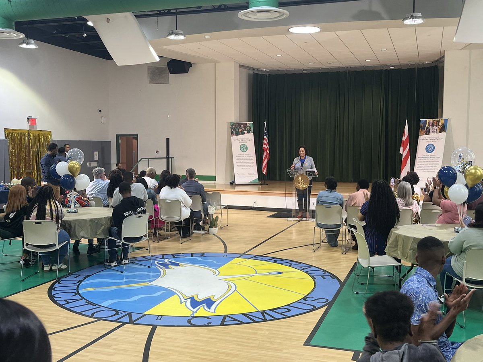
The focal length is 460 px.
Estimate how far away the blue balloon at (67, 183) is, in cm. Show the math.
Opposite edges: (67, 174), (67, 190)
Physical size ≈ 24.3 cm
Apparent size = 190 − 174 = 16 px
Depth = focal length × physical size ÷ apparent size = 460 × 24.3 ÷ 16 = 698.6 cm
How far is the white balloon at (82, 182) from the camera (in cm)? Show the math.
Opposite edges: (81, 174), (81, 190)
Physical size ≈ 25.5 cm
Apparent size = 190 − 174 = 16 px
Depth = focal length × physical size ÷ apparent size = 460 × 25.5 ÷ 16 = 733.1 cm
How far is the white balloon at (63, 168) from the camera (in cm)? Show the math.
Opposite edges: (60, 161), (63, 175)
Physical size ≈ 21.8 cm
Apparent size = √((63 − 60)² + (175 − 161)²) = 14 px
Depth = focal length × physical size ÷ apparent size = 460 × 21.8 ÷ 14 = 716.3 cm
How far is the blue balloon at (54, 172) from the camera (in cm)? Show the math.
Opposite edges: (53, 164), (58, 179)
Physical size ≈ 27.0 cm
Apparent size = √((58 − 53)² + (179 − 164)²) = 16 px
Depth = focal length × physical size ÷ apparent size = 460 × 27.0 ÷ 16 = 776.2 cm
